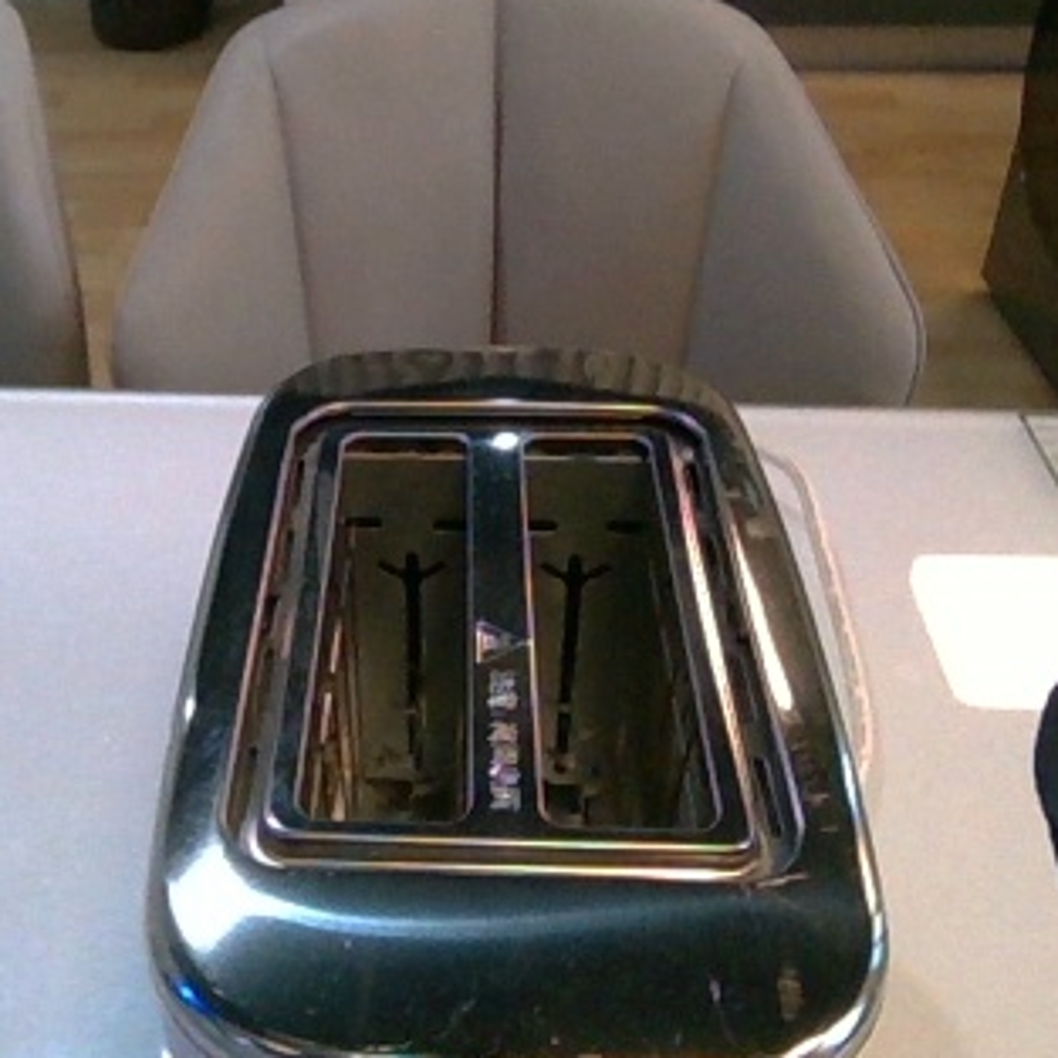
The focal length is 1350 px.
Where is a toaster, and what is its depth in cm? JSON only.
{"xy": [518, 897], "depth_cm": 26.0}
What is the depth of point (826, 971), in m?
0.247
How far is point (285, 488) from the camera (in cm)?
37.6
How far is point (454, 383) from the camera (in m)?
0.406
